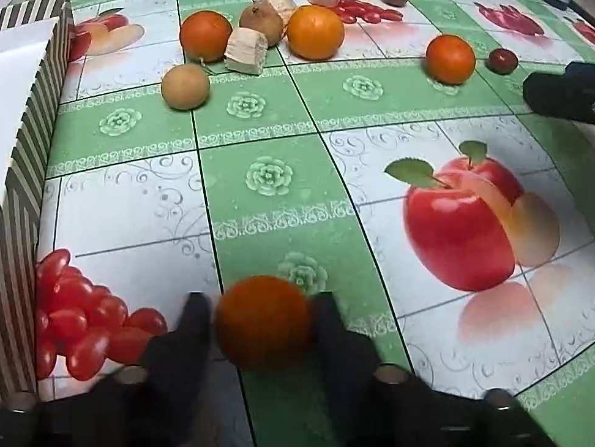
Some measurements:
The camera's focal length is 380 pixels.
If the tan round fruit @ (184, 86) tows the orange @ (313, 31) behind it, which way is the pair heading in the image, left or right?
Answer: Left
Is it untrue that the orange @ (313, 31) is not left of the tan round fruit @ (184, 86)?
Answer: No
